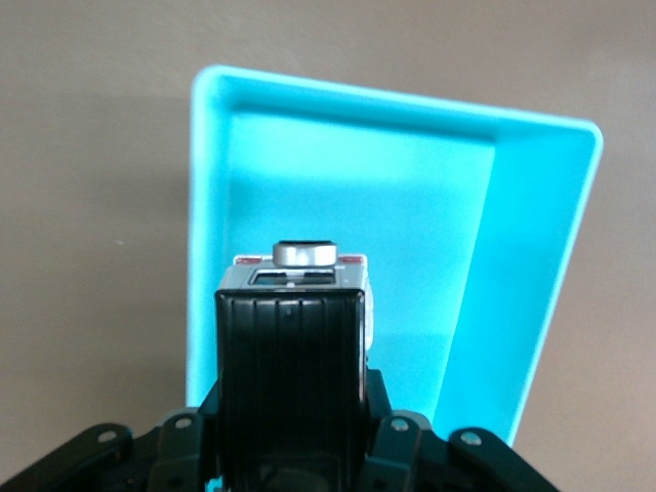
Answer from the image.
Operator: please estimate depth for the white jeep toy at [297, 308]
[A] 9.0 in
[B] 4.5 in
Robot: B
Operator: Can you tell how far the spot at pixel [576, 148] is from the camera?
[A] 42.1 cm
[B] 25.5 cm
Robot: B
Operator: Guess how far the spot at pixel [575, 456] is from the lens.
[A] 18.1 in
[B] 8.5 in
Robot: A
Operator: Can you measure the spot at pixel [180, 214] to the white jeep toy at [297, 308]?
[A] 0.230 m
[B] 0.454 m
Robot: A
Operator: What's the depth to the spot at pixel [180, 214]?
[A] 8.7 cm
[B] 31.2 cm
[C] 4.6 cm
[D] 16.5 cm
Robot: B
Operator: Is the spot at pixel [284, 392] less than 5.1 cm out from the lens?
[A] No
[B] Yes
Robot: A
